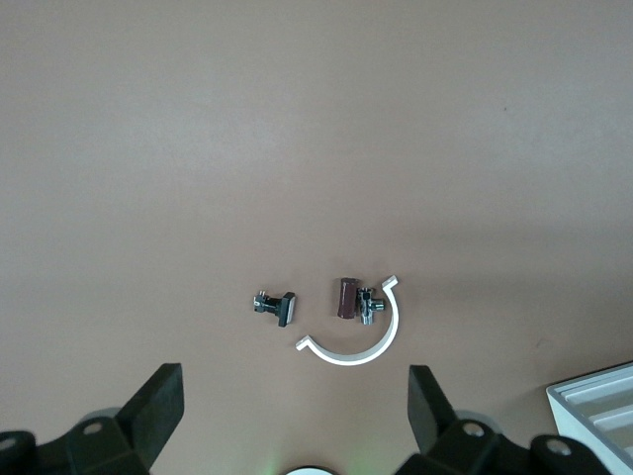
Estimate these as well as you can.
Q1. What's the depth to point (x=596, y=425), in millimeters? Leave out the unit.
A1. 554

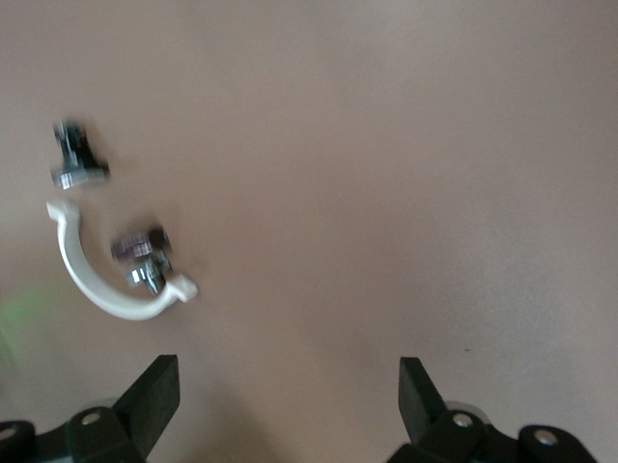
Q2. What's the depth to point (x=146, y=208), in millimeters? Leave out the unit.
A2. 422

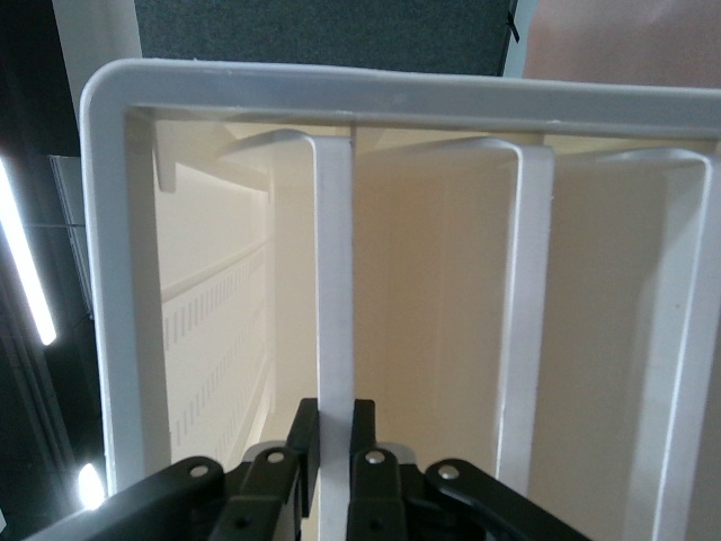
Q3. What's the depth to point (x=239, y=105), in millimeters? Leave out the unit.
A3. 124

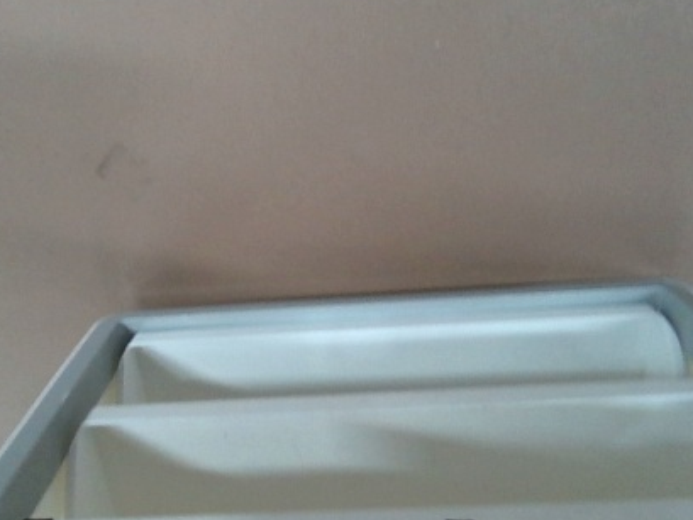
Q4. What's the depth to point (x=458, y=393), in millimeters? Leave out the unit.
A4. 257

